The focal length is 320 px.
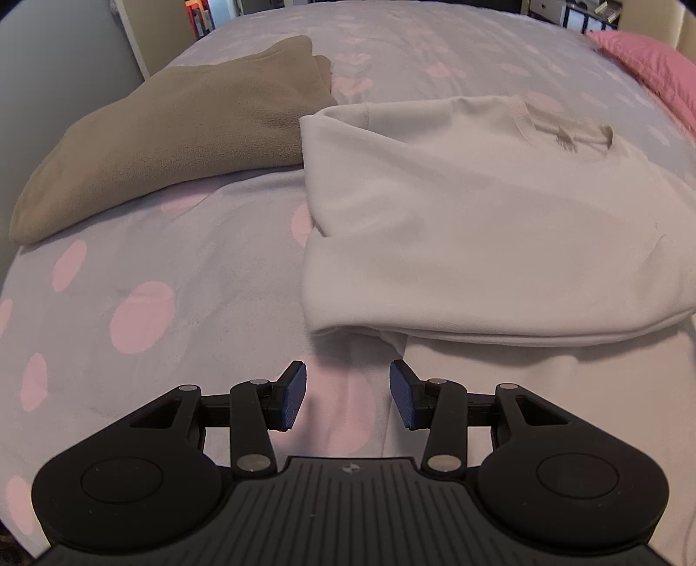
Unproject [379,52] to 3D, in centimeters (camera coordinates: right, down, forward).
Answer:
(6.1, -46.5, 50.9)

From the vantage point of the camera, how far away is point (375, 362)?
0.681 feet

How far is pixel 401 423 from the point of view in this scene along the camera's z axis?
18.4 cm

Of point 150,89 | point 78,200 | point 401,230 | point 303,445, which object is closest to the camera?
point 303,445

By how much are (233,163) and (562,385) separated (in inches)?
13.27

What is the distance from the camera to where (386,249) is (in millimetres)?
208

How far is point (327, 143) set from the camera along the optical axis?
0.24 m

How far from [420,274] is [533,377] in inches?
3.92

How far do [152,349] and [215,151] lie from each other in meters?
0.19

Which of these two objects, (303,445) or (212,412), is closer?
(212,412)

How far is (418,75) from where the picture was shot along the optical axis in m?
0.43

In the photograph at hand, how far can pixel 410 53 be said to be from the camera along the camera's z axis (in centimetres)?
50.1

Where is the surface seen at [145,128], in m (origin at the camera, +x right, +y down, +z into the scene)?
(-0.227, -0.181, 0.277)

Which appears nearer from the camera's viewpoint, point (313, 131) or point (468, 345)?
point (468, 345)

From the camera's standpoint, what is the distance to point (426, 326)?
17.6 centimetres

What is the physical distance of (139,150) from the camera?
0.895 feet

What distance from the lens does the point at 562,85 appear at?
1.495ft

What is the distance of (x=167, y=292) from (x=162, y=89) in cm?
30.0

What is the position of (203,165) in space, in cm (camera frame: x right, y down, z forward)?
(-14.5, -12.4, 28.5)

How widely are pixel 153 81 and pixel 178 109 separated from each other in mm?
189

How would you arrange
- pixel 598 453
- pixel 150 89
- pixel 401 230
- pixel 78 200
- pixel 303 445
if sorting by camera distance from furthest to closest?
pixel 150 89 > pixel 78 200 > pixel 401 230 > pixel 303 445 > pixel 598 453

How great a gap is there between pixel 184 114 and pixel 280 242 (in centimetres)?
19.1

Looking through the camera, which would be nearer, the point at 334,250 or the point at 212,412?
the point at 212,412
